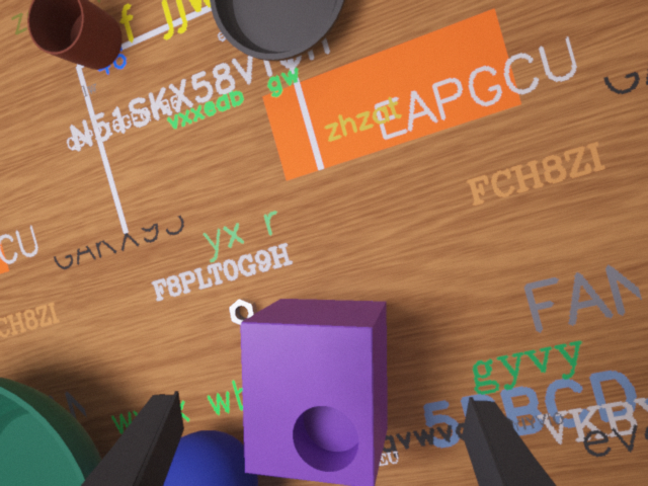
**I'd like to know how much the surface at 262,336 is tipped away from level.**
0°.

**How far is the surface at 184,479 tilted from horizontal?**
38°.

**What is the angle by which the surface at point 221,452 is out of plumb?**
11°.

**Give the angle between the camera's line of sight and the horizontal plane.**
76°.

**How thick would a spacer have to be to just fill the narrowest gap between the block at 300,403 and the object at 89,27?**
0.17 m.

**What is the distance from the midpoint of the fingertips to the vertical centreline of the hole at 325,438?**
0.05 m.

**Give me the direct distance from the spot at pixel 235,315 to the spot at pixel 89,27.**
0.17 m.

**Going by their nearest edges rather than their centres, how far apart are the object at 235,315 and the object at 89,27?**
0.16 m.

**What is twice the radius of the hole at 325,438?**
0.03 m.

